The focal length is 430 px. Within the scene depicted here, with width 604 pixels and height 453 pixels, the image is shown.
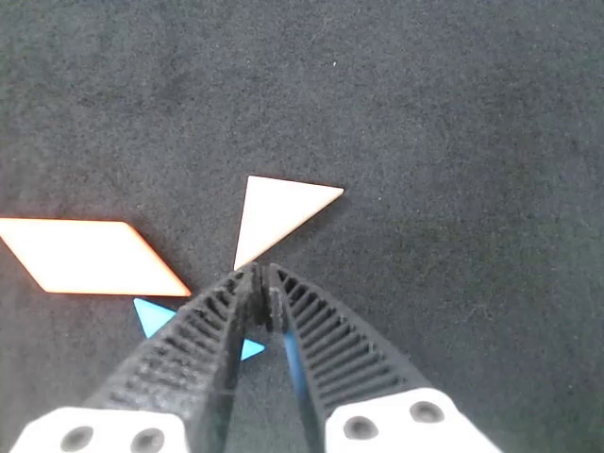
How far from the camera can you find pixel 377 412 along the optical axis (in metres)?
0.077

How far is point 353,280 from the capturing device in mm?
157

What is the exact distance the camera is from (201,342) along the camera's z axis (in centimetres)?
9.7

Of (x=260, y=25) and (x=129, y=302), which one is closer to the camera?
(x=129, y=302)

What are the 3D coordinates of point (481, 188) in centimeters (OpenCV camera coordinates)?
(7.0, -1.2, 16.3)

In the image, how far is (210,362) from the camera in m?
0.090

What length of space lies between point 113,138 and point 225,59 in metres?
0.054

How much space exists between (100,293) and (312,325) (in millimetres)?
90

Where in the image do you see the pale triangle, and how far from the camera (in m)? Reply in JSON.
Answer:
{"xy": [278, 212], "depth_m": 0.155}

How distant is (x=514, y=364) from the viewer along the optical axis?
0.497ft

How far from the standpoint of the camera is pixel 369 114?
6.63 inches

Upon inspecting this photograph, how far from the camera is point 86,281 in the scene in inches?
5.86

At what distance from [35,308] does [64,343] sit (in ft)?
0.055

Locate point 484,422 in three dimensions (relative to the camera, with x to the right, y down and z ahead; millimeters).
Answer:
(65, 70, 148)

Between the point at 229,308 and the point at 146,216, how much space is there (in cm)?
7.0

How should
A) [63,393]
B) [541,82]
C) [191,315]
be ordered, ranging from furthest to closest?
[541,82] > [63,393] > [191,315]

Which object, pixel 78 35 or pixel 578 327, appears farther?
pixel 78 35

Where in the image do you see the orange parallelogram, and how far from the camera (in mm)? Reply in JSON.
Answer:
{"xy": [84, 255], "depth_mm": 150}

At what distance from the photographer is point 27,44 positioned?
0.569 feet
